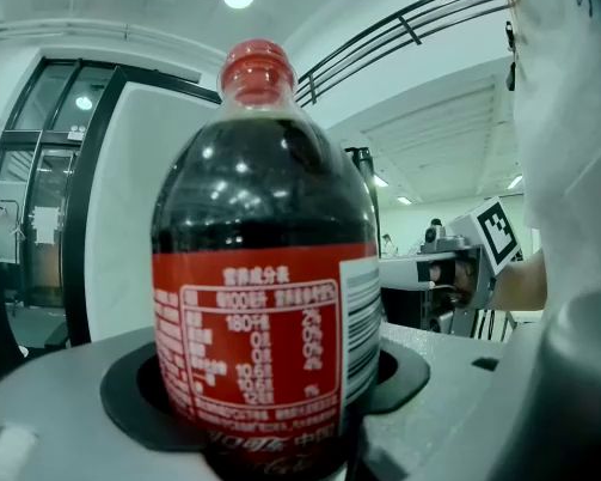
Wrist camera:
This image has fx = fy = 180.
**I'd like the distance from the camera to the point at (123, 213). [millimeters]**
197 millimeters.

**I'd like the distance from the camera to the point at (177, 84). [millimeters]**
138 millimeters.

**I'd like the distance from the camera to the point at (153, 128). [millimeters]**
167 millimeters.

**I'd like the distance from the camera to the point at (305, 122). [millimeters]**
64 millimeters.

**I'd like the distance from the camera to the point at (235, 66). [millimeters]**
62 millimeters.

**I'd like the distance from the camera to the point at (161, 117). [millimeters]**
157 millimeters.

